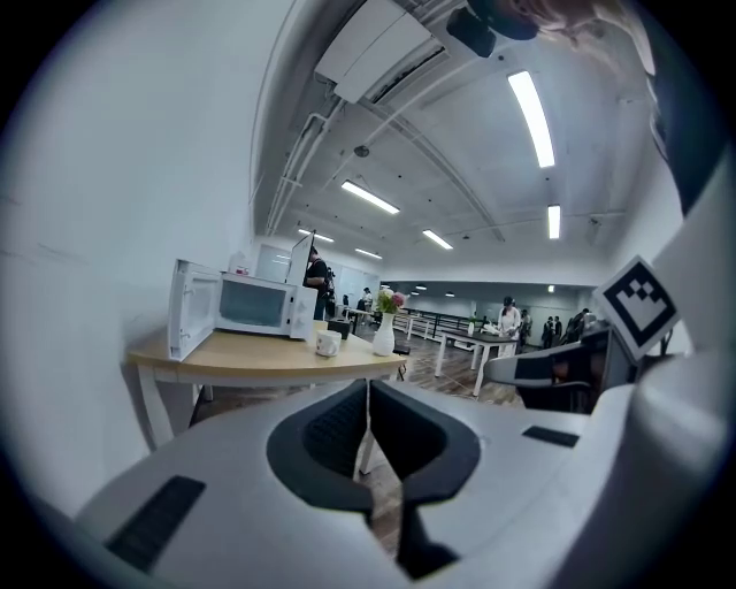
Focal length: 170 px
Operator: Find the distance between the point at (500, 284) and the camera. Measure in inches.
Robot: It's roughly 189.5 in from the lens.
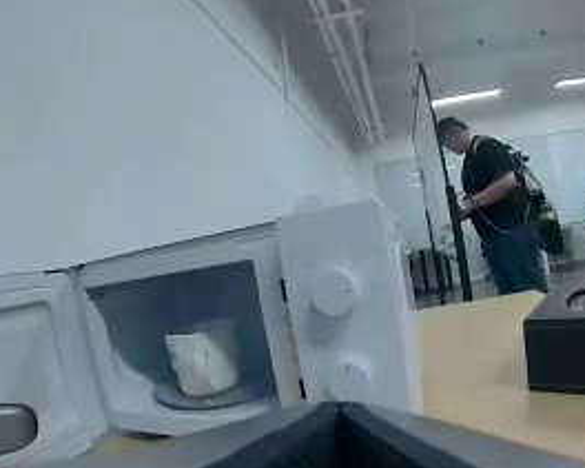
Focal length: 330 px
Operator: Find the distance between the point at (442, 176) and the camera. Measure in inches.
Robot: It's roughly 52.6 in from the lens.
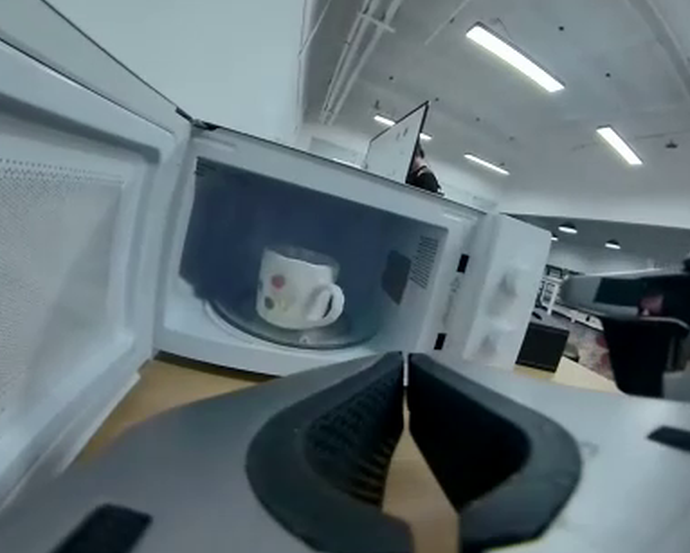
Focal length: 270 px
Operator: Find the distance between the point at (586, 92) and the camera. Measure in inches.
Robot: It's roughly 93.4 in from the lens.
